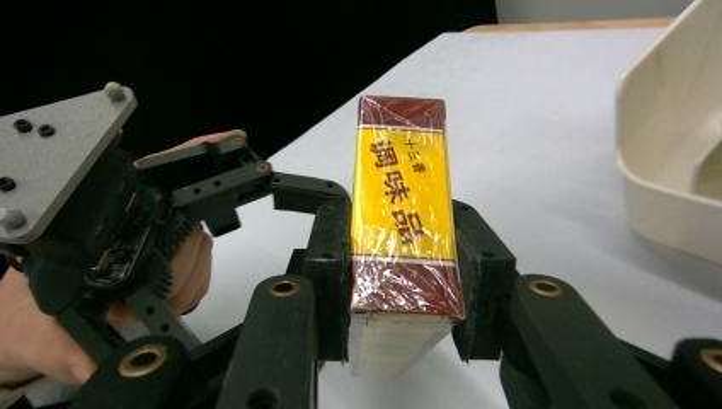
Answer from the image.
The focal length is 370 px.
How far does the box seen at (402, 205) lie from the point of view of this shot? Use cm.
8.9 centimetres
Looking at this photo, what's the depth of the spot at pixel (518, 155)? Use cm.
29.7 centimetres
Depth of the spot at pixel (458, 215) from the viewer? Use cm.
9.8 centimetres
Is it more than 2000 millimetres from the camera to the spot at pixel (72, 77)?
no
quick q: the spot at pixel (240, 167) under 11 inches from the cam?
yes
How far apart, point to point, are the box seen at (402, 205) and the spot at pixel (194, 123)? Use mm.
1291 millimetres
